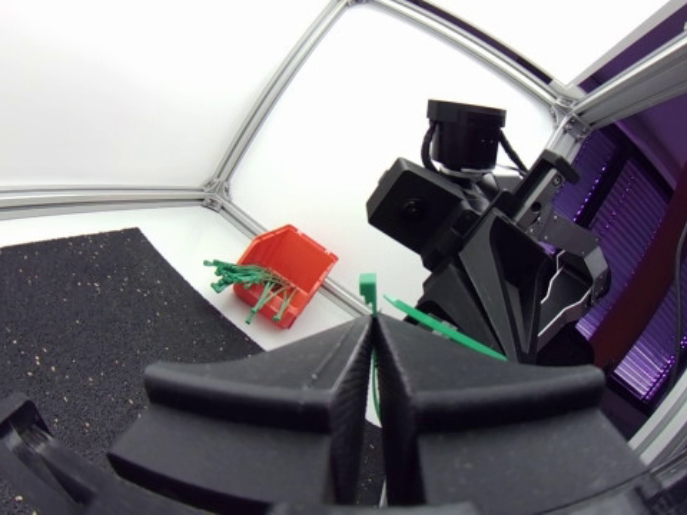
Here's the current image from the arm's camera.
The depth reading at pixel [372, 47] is seventy-four centimetres.
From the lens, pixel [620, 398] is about one hundred ninety-eight centimetres away.
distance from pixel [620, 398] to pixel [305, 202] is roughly three hundred twenty-three centimetres
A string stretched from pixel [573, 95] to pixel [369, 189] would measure fifty-eight centimetres.
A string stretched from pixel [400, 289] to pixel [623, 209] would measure two hundred forty-five centimetres.
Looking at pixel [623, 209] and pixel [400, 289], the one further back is pixel [623, 209].
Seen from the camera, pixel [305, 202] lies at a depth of eighty-five centimetres.
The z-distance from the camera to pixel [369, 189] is eighty centimetres.
